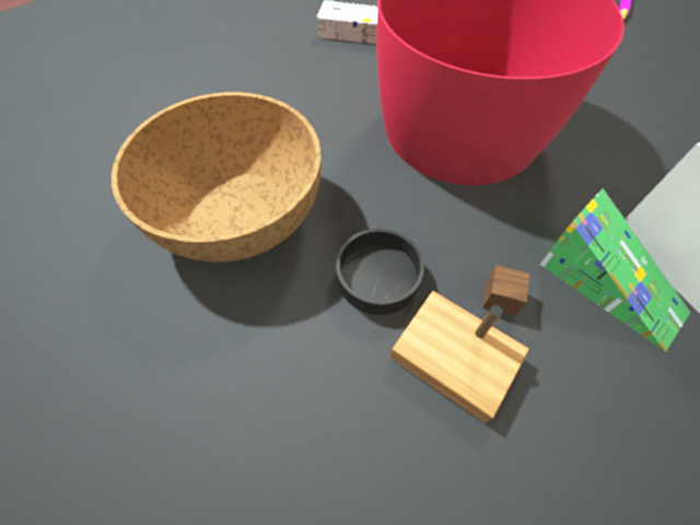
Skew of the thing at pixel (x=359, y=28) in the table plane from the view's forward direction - 79 deg
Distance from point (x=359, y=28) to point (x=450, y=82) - 23.5 cm
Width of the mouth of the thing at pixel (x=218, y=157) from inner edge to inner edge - 13.3 cm
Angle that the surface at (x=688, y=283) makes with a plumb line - 0 deg
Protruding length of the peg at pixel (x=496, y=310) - 3.4 cm
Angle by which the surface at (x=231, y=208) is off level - 0 deg
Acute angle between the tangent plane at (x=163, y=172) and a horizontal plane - 60 deg
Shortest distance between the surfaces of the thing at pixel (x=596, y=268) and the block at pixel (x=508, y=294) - 2.9 cm
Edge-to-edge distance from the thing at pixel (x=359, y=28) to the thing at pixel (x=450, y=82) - 7.1 cm
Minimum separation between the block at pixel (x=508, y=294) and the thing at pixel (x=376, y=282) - 4.6 cm
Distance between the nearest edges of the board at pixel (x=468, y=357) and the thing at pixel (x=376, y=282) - 1.0 cm
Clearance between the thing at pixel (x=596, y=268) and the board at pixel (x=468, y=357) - 7.2 cm
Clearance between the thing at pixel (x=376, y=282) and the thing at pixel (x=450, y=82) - 7.4 cm
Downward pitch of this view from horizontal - 59 deg
